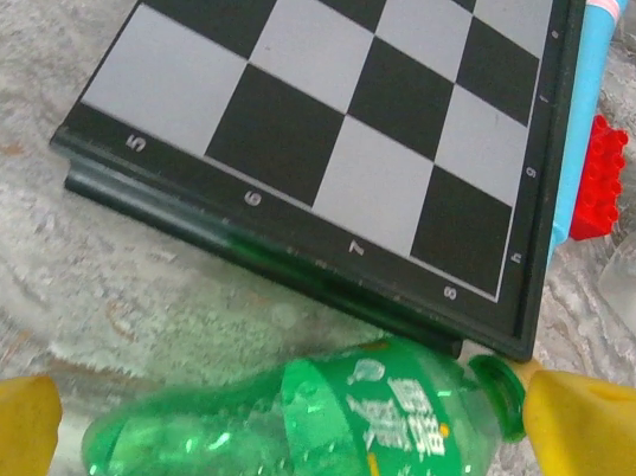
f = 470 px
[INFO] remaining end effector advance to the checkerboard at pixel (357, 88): 11.0cm
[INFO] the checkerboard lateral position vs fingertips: Right: 2.5cm
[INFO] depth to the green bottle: 12.7cm
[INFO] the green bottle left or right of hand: Right
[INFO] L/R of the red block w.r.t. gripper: Right
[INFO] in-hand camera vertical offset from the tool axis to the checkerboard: Up: 4.3cm
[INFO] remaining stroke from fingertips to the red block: 14.8cm
